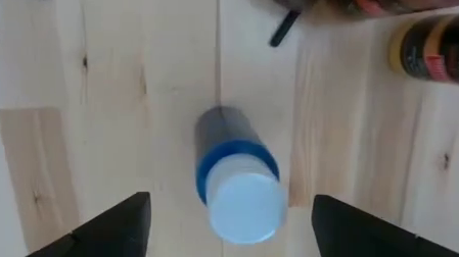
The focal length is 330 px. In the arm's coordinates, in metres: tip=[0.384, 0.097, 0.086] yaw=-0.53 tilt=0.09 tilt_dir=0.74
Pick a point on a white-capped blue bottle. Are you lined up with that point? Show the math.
White-capped blue bottle: at (243, 195)
Going straight down, the gripper lands at: (233, 206)
Gap right in the image ~ 0.003 m
Gap up in the image ~ 0.004 m
Image right, in the arm's axes = (cos(yaw), sin(yaw)) = (cos(-0.53), sin(-0.53)) = (0.863, -0.506)
Image up, in the arm's axes = (-sin(yaw), cos(yaw)) = (0.506, 0.863)
Move = gap right * image right + gap up * image up = 0.003 * (0.863, -0.506) + 0.004 * (0.506, 0.863) = (0.005, 0.002) m
Goal = tip + move = (0.384, 0.097) + (0.005, 0.002) = (0.389, 0.099) m
Length of the move = sqrt(0.005**2 + 0.002**2) = 0.005 m
Lined up (within 0.02 m)? 0.005 < 0.02, so yes
